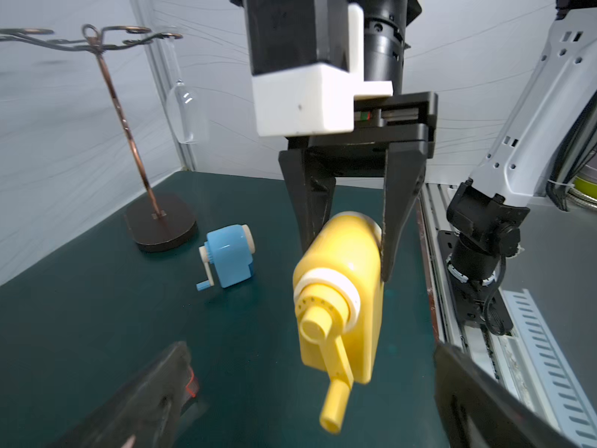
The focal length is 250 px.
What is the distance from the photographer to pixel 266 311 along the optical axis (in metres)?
0.381

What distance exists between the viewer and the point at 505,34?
45.8cm

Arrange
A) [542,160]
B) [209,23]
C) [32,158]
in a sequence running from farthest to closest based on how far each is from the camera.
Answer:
[209,23] → [32,158] → [542,160]

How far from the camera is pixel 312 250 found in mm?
140

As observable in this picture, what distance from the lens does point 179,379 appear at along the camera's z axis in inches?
3.68

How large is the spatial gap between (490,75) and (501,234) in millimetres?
390

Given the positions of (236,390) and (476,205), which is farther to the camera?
(476,205)

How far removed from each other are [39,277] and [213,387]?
1.313 ft

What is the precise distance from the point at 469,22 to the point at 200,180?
0.724m

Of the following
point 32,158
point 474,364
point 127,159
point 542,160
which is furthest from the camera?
point 127,159

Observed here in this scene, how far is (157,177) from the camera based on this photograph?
0.762 metres

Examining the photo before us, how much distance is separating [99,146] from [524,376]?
85.6 centimetres

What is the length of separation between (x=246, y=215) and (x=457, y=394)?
1.771 feet

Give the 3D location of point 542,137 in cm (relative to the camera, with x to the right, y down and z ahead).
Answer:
(26.9, -8.8, 25.6)

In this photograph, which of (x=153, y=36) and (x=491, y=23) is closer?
(x=153, y=36)

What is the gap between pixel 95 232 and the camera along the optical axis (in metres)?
0.571

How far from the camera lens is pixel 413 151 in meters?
0.141

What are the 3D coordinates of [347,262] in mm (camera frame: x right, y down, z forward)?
(25, 18, 125)

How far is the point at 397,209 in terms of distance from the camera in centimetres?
14.7

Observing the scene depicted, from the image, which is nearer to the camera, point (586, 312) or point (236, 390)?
point (236, 390)

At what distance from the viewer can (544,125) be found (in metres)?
0.251

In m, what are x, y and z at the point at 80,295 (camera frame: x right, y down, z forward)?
(-0.353, 0.108, 0.434)

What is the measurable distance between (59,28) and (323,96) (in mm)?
699
